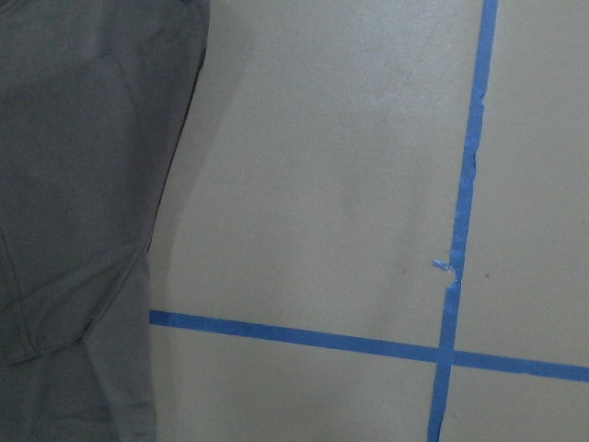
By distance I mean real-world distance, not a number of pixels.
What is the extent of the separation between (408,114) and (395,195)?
0.183ft

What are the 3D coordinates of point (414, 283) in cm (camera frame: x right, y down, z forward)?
(7.9, 4.2, 28.4)

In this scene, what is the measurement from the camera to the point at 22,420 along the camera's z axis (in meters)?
0.28

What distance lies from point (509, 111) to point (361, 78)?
4.03 inches

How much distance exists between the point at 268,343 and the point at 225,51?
201 mm

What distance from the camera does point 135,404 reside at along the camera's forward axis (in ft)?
0.91

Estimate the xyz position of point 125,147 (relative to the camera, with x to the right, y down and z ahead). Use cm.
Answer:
(-11.5, -4.9, 28.8)

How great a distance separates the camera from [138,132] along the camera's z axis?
0.948ft

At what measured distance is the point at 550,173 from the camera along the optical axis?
11.22 inches

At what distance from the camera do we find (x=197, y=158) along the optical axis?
29.0cm

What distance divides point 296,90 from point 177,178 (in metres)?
0.10

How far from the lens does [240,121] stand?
29.0 centimetres

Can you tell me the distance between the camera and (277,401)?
11.13 inches

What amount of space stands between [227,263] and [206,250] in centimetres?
1.7

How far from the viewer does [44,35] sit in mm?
294

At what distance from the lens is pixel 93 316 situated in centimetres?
27.9

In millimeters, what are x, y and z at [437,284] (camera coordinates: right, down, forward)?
(95, 43, 284)

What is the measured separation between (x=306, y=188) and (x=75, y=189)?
0.16 meters
